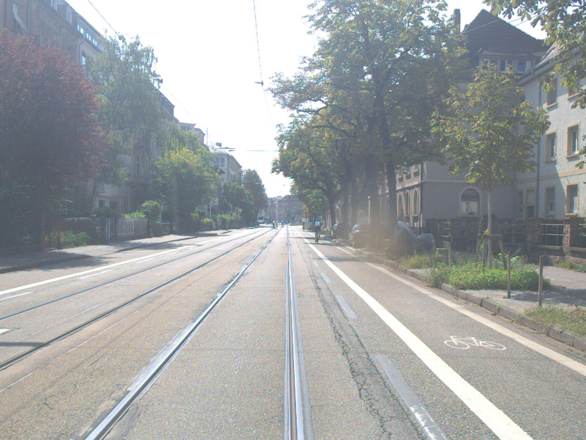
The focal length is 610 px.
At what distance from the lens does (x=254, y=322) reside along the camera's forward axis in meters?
9.42

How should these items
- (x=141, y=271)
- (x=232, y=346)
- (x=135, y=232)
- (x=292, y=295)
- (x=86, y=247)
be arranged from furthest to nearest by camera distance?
(x=135, y=232) → (x=86, y=247) → (x=141, y=271) → (x=292, y=295) → (x=232, y=346)

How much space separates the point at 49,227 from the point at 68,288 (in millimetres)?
15816

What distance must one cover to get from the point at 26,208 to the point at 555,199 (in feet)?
90.0

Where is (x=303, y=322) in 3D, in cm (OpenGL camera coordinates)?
(16, -153, -957)

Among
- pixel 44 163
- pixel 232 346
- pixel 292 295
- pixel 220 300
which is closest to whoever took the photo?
pixel 232 346

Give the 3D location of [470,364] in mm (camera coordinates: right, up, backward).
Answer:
(1990, -1546, -6838)

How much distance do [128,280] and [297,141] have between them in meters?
34.8

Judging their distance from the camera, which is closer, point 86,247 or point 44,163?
point 44,163

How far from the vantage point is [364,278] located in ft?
57.9

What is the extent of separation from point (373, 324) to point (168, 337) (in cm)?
319

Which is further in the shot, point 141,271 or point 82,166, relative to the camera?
point 82,166

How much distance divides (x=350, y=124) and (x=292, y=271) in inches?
624

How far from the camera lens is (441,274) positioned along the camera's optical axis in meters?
15.9

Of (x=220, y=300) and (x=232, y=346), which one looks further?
(x=220, y=300)

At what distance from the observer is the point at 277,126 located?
5080 cm

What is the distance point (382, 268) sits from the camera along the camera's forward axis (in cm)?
2170

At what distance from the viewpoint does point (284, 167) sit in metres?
64.5

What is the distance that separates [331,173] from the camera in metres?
57.5

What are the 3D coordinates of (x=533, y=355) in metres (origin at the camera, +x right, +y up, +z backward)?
(2.99, -1.60, -7.58)

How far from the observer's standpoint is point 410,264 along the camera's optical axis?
804 inches

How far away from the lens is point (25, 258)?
22461 millimetres

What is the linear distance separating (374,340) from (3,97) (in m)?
22.5
